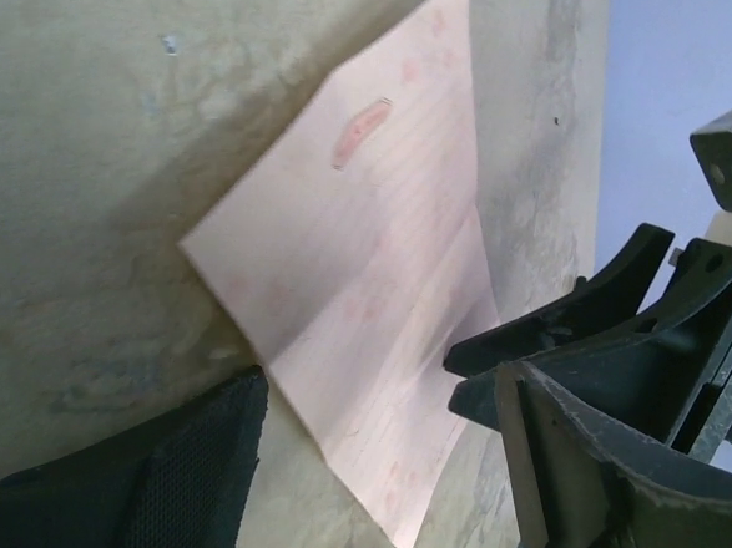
Estimate the camera's range to the surface at [568, 122]. No need to be exact. It's about 39cm away.
Where along the depth axis is the surface at [260, 66], counting from the camera? No need to be exact. I'd estimate 14cm.
If you stretched a string from the surface at [257, 302] straight to the surface at [191, 240], how long would it be? No need to be exact. My estimate is 3cm.
